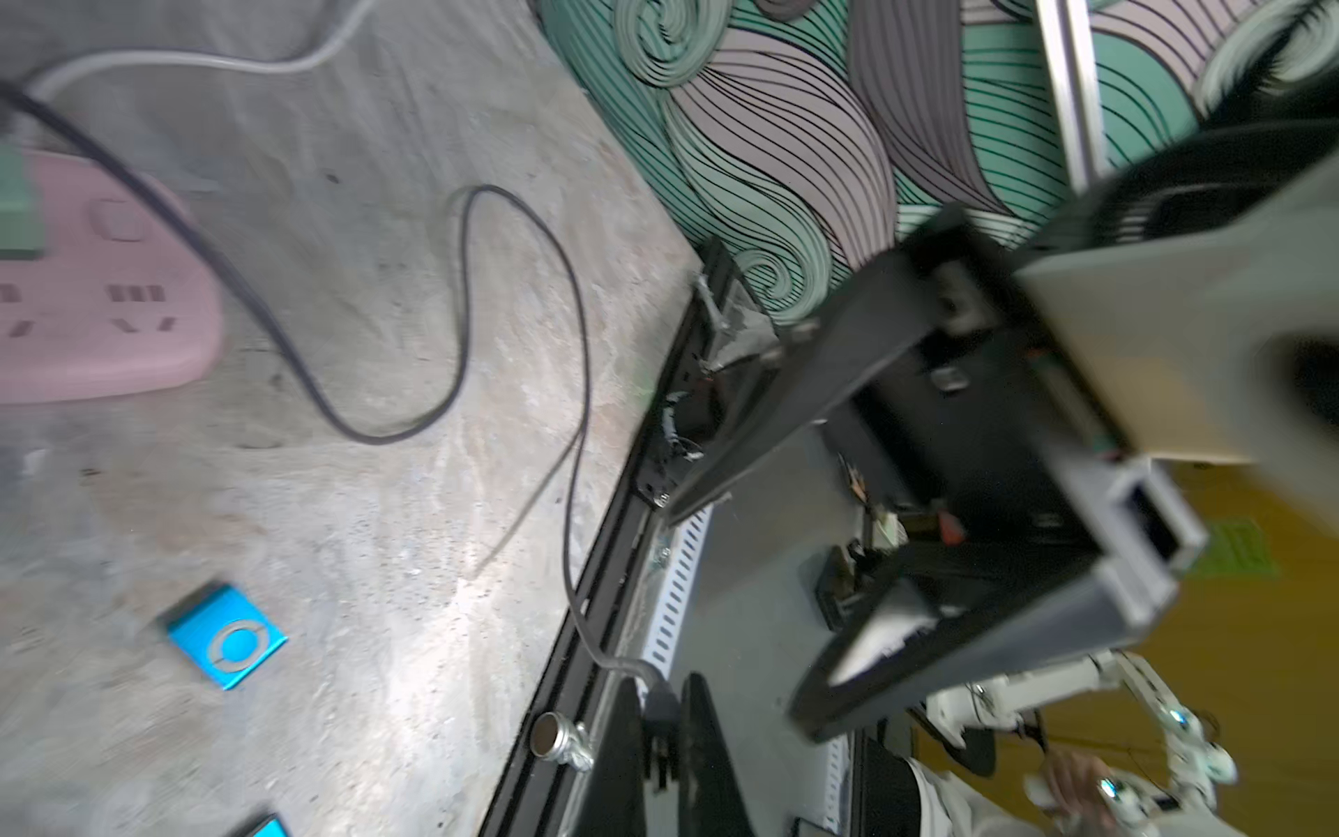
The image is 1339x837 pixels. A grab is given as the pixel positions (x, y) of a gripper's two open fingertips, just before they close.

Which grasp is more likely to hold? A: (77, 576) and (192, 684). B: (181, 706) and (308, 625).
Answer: B

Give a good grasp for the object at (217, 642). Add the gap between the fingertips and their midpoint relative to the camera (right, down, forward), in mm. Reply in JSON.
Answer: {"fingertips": [[168, 686], [279, 594]], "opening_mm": 51, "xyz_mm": [-217, 98, 235]}

